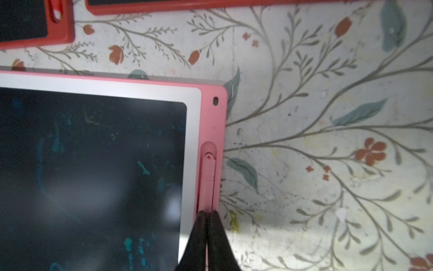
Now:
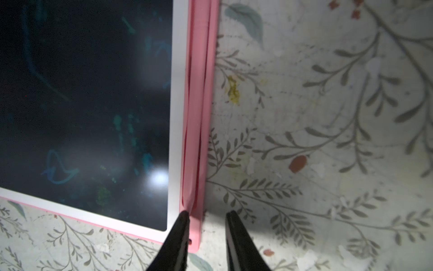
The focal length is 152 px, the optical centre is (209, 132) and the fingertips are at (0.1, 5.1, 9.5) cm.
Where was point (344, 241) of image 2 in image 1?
out of view
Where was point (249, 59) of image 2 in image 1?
[246, 199]
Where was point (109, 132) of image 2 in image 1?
[119, 252]
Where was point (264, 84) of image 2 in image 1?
[259, 219]
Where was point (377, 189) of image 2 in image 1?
out of view
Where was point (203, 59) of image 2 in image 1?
[209, 204]
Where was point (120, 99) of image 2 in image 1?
[132, 225]
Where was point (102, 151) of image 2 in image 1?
[110, 268]
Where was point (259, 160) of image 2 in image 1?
out of view
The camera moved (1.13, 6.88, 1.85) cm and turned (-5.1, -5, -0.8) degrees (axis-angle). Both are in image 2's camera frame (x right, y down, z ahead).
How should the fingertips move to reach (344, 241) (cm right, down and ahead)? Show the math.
In image 1: out of view, so can't triangulate
Depth ≈ 8.9 cm
Right of the camera ≈ 7.9 cm
Down from the camera ≈ 5.9 cm
Offset = (right, down, depth) - fingertips = (7.9, 5.9, 8.9) - (0.1, 5.1, 9.5) = (7.8, 0.8, -0.6) cm
Between the fingers? no
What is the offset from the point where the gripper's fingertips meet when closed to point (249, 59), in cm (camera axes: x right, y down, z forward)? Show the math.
In image 1: (246, 199)
Lens distortion: small
Without the rotation = (246, 199) rotated by (5.1, 5, 0.8) degrees = (258, 185)
Parallax in y = 185 - 59 = 126 px
Pixels from centre = 185 - 132 = 53 px
Depth = (focal length * move down - pixels from centre * move ahead) / parallax = (152 * 6.88 - 53 * 1.85) / 126 = (1045.76 - 98.05) / 126 = 947.71 / 126 = 7.5 cm
Right of the camera ≈ 2.0 cm
Down from the camera ≈ -3.4 cm
Offset = (right, down, depth) - fingertips = (2.0, -3.4, 7.5) - (0.1, 5.1, 9.5) = (1.9, -8.5, -2.0) cm
Between the fingers? no
